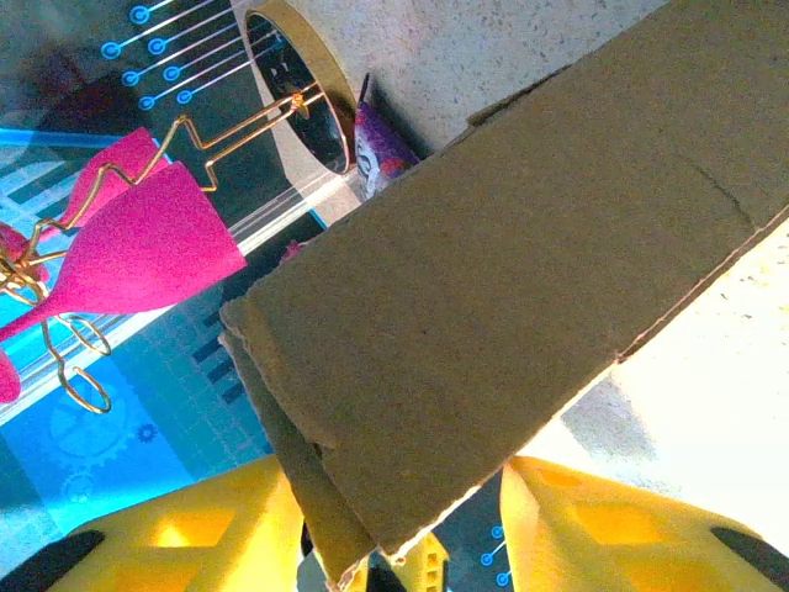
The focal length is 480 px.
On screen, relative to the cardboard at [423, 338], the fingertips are lower.
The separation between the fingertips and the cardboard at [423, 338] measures 1.2 in.
